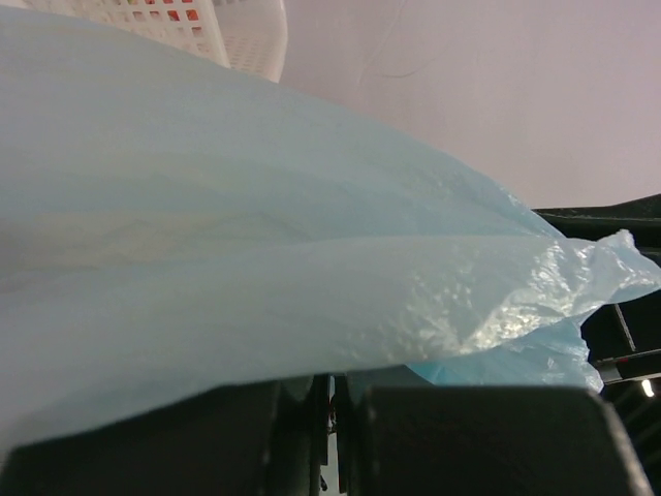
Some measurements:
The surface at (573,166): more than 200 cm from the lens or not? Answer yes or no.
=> No.
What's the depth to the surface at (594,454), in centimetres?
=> 3.0 cm.
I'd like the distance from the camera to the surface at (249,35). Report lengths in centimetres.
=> 45.7 cm.
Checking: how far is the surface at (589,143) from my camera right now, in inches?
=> 22.9 in.
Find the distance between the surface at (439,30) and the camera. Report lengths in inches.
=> 19.2 in.
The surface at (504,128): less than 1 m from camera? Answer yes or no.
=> Yes.
